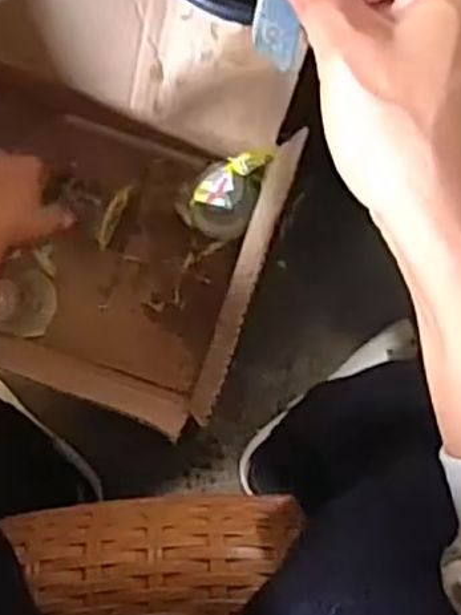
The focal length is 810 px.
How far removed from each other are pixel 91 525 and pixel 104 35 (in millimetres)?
397

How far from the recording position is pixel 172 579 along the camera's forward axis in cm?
49.7

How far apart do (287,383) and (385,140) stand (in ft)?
1.948

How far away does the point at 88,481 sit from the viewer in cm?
79.5

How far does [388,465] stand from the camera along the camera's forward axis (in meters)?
0.424

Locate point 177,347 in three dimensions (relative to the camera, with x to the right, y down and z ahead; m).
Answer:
(-0.054, 0.040, 0.819)

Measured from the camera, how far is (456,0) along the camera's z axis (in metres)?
0.253

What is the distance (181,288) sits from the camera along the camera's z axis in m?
0.818

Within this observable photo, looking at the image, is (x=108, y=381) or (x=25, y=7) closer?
(x=25, y=7)

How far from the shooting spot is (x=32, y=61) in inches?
27.67

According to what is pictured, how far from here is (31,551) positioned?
1.666ft

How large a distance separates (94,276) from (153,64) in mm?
235

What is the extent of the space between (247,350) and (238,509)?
31.2cm

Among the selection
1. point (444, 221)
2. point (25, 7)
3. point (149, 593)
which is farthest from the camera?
point (25, 7)

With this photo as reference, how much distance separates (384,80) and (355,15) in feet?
0.085

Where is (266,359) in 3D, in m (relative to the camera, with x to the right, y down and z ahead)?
(0.036, 0.053, 0.836)

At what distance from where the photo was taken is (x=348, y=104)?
266 millimetres

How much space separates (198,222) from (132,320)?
121mm

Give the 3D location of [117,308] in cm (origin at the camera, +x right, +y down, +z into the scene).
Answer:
(-11.5, 0.1, 81.9)

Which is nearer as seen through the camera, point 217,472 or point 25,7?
point 25,7

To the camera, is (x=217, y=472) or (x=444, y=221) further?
(x=217, y=472)

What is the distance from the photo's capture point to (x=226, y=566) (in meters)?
0.500

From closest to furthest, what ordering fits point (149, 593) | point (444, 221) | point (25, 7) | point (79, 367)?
point (444, 221)
point (149, 593)
point (25, 7)
point (79, 367)
